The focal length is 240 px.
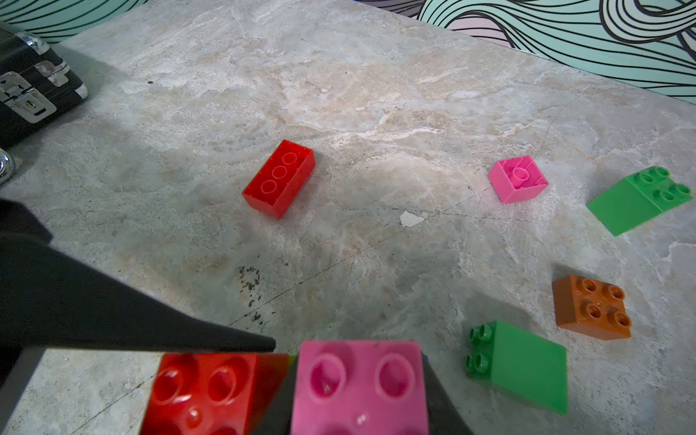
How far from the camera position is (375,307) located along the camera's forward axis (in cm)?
17.8

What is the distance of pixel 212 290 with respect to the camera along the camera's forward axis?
18.1 cm

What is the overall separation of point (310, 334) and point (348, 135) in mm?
182

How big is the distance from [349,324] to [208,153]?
207 mm

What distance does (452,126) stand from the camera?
27.3 cm

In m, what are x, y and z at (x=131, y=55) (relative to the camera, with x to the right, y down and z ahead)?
(-0.305, -0.203, 0.334)

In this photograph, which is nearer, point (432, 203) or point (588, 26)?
point (432, 203)

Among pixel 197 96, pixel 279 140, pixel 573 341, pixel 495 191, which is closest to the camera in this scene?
pixel 573 341

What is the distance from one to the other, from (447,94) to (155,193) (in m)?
0.329

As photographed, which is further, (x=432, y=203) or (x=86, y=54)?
(x=86, y=54)

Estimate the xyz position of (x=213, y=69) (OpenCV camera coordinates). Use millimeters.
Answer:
(-183, -176, 316)

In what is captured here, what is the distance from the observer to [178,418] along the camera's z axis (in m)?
0.068

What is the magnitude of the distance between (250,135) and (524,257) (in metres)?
0.279

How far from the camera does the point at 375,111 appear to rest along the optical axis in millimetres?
281

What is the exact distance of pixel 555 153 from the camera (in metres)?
0.258

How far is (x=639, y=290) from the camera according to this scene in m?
0.190

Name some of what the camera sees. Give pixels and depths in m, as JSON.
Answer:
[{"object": "red lego brick", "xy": [211, 391], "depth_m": 0.070}, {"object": "upturned red brick", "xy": [279, 178], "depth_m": 0.205}, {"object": "pink brick", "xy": [360, 388], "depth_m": 0.055}]

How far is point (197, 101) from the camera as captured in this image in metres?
0.285
